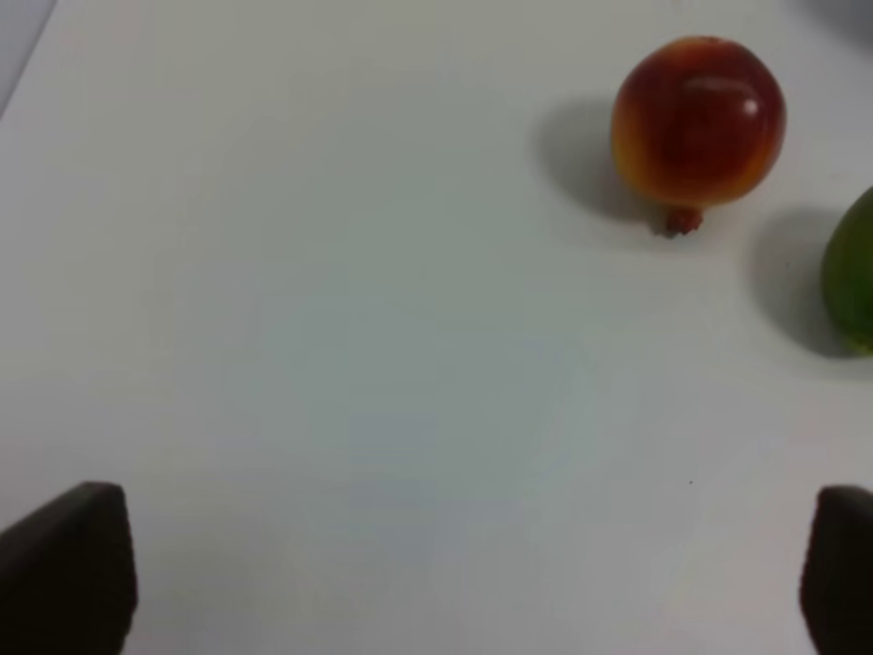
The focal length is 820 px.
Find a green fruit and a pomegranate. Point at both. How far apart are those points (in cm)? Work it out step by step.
Green fruit: pixel (851, 269), depth ≈ 35.8 cm
Pomegranate: pixel (697, 122), depth ≈ 37.1 cm
Offset in the image plane ≈ 9.1 cm
Depth offset = 37.1 - 35.8 = 1.3 cm
Straight-line distance = √(offset in the image plane² + depth offset²) = √(9.1² + 1.3²) = 9.2 cm
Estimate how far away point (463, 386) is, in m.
0.385
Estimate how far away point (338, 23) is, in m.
0.483
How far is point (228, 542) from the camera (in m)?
0.347
